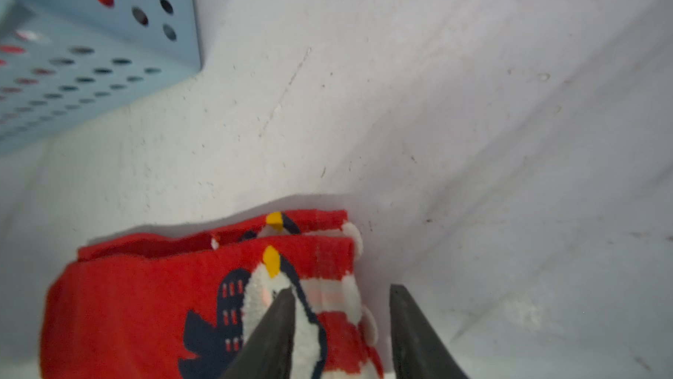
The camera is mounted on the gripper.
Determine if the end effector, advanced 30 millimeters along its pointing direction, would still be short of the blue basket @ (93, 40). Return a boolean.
True
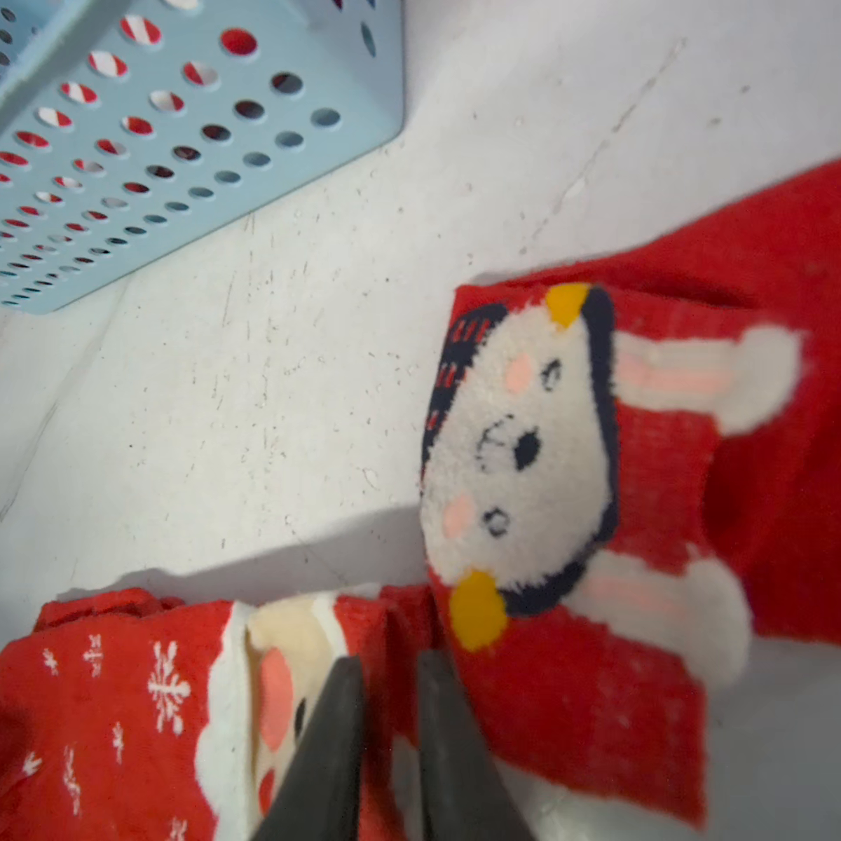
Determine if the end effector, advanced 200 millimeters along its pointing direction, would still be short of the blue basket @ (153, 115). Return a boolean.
False
